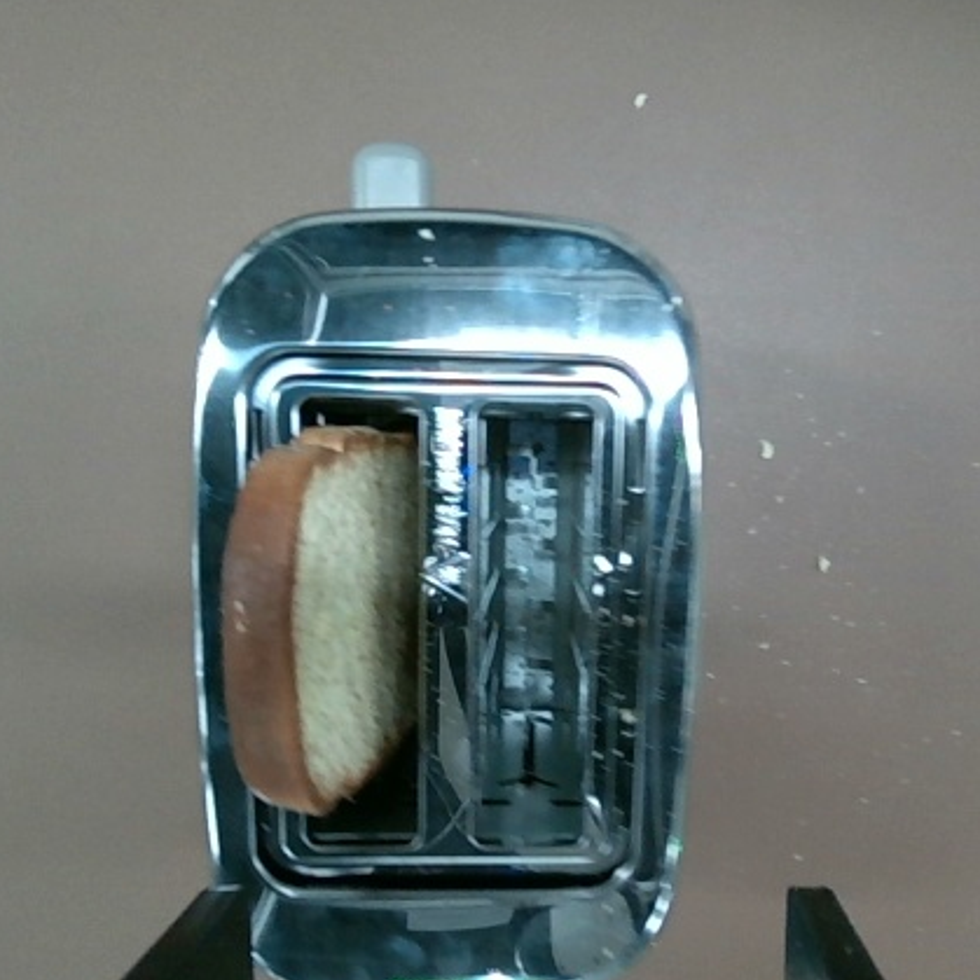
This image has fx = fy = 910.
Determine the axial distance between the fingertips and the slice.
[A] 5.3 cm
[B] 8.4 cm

B

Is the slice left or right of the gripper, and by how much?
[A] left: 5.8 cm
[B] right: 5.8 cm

A

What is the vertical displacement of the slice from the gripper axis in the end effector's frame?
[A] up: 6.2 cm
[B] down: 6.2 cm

A

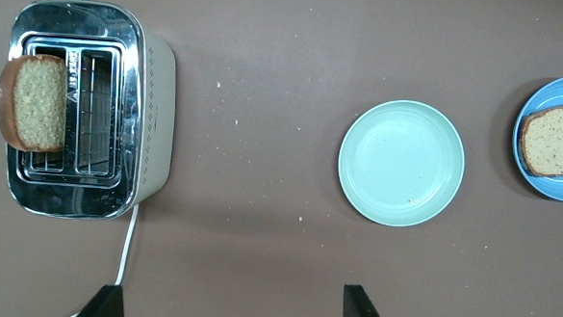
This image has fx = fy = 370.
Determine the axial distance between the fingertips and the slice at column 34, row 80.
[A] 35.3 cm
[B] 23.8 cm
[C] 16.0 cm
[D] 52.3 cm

B

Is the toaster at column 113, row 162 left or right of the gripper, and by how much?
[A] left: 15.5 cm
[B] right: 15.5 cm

A

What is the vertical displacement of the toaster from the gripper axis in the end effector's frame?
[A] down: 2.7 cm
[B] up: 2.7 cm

B

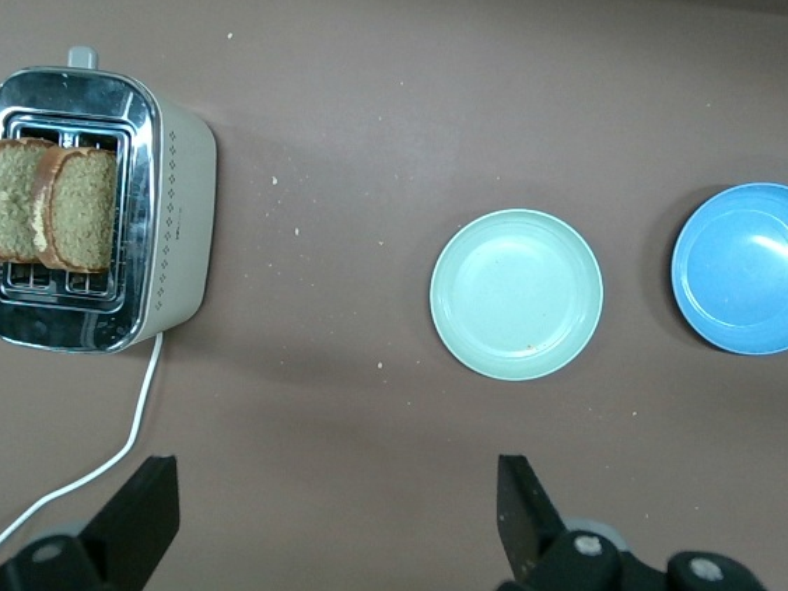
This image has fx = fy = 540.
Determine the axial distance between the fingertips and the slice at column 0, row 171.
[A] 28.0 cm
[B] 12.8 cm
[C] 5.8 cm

A

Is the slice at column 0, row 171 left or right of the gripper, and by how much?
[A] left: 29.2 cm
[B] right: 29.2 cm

A

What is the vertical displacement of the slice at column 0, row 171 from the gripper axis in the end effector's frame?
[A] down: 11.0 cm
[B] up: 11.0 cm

B

